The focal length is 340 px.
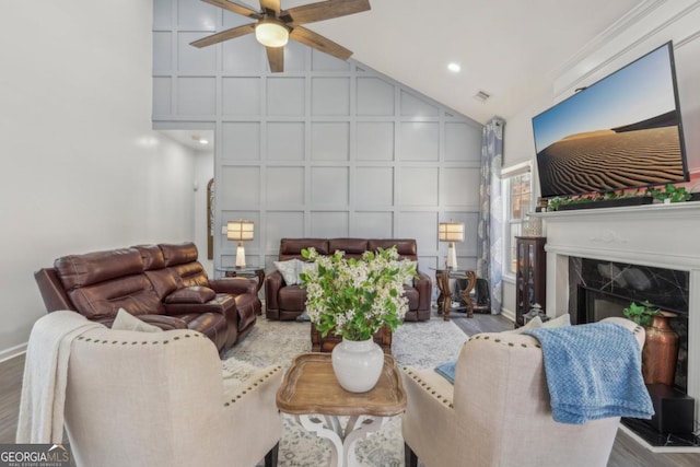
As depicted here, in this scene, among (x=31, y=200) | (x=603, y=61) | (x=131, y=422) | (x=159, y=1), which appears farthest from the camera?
(x=159, y=1)

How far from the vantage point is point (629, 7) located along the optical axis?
2334 millimetres

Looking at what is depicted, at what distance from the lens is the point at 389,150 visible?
510 cm

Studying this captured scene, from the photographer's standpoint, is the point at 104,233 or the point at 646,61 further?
the point at 104,233

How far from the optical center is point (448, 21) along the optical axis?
3309mm

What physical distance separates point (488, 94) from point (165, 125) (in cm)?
457

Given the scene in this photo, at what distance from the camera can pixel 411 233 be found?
511 cm

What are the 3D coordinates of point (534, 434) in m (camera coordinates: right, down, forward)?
(0.58, 0.63, 1.05)

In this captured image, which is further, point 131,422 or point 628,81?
point 628,81

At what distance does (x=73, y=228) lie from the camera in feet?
12.1

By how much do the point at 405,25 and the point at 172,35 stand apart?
353 cm

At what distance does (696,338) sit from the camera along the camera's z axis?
6.14 ft

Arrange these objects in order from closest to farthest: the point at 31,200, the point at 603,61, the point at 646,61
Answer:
the point at 646,61, the point at 603,61, the point at 31,200

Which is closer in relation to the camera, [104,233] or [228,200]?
[104,233]

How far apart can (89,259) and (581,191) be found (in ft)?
12.7

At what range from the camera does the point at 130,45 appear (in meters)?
4.50

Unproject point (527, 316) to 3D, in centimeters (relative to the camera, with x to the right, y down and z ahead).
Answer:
(176, 82, 332)

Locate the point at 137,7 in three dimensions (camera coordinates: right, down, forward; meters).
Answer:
(-2.92, -3.11, 4.61)

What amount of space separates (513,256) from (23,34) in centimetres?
588

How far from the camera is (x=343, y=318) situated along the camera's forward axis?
1.27 metres

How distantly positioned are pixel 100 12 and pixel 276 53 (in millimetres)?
2820

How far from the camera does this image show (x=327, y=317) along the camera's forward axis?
50.8 inches

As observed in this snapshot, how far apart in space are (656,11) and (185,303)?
4.07 m
